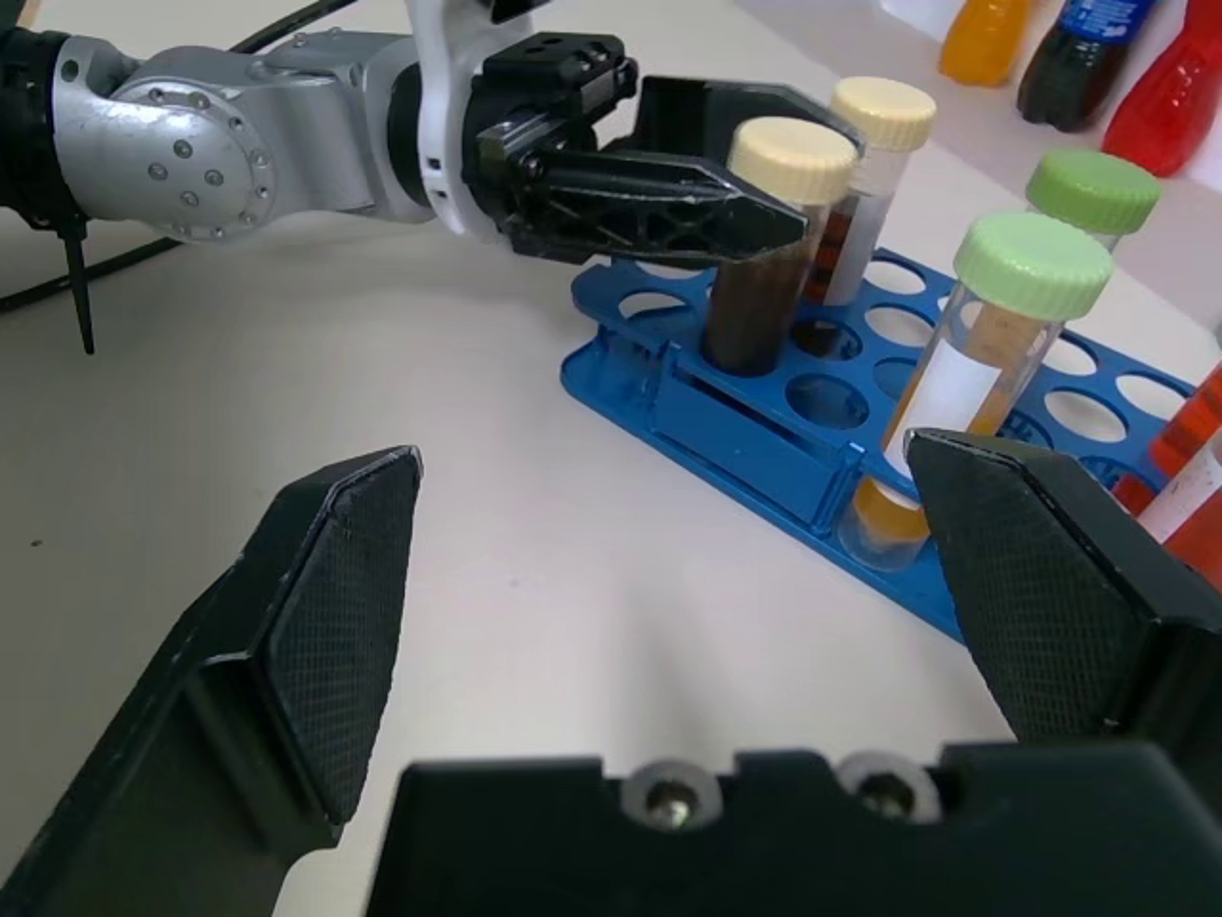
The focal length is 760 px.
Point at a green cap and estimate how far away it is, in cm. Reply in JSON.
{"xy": [1033, 266], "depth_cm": 17.3}
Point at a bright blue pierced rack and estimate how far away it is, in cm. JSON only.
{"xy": [783, 440], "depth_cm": 24.3}
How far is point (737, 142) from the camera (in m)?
0.197
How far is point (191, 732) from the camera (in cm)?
5.8
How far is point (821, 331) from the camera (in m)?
0.277
